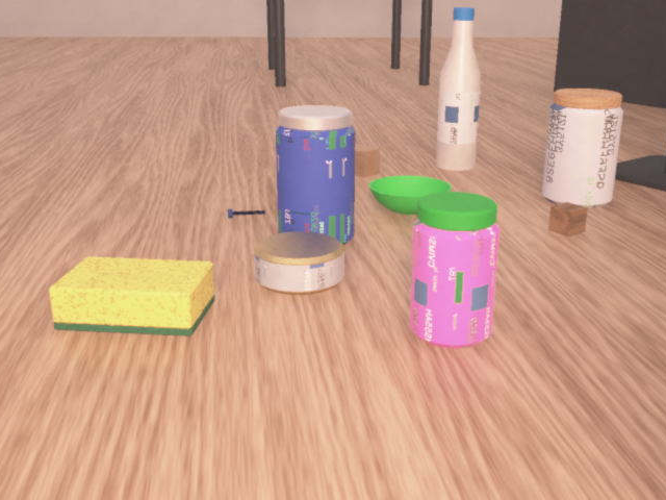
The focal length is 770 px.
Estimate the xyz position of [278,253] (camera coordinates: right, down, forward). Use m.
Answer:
(-0.049, 0.003, 0.698)

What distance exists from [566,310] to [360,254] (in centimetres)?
22.6

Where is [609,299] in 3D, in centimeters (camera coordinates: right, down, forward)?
(25.0, 4.5, 68.6)

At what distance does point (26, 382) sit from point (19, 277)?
0.216 meters

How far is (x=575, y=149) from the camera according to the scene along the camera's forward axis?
3.053ft

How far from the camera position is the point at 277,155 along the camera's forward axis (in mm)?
799

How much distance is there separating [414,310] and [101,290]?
0.248 metres

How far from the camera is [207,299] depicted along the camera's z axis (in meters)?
0.659

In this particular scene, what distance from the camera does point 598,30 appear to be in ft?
3.791

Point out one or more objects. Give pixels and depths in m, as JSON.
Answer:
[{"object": "jar", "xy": [582, 147], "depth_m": 0.927}, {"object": "bowl", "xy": [405, 189], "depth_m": 0.985}]

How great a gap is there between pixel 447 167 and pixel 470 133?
0.195ft

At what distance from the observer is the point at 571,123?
36.39 inches

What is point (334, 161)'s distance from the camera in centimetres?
77.7

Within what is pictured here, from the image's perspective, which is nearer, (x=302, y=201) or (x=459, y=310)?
(x=459, y=310)

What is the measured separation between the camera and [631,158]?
122.0 cm

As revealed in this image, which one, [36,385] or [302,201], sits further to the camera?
[302,201]

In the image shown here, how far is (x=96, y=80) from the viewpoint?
2.069 metres

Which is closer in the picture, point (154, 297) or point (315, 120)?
point (154, 297)
